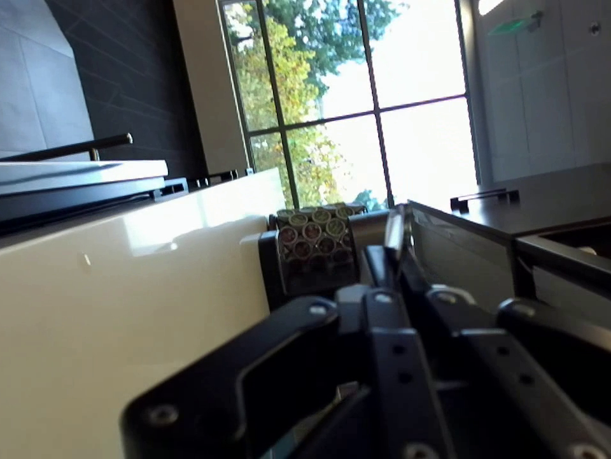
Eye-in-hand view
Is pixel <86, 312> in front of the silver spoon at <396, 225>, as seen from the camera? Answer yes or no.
No
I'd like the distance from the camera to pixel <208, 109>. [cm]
Approx. 420.5 centimetres
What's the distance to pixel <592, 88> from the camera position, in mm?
Approx. 2579 millimetres
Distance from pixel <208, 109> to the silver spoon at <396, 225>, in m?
Approx. 4.287 metres
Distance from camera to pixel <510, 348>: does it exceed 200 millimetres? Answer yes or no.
No
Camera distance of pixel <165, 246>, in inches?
Approx. 14.7 inches
